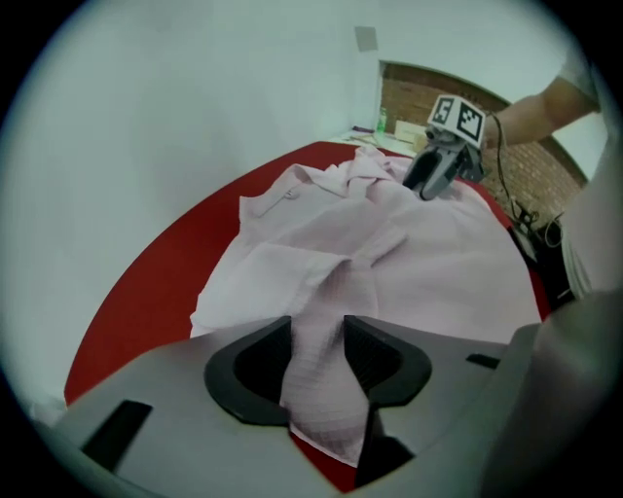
Q: Measure how much further back point (x=338, y=124) is relative to point (x=321, y=208). (in cm)
A: 51.0
Q: Who's farther from the camera here, point (x=288, y=216) or point (x=327, y=118)?
A: point (x=327, y=118)
Q: How far does point (x=260, y=226) lie from the point of view of this shot (cm)?
A: 19.0
Q: How far does point (x=263, y=128) lie from the point of view of this shot (cm)?
A: 34.7
Q: How far does the camera sit from point (x=223, y=207) (cm)?
A: 25.1
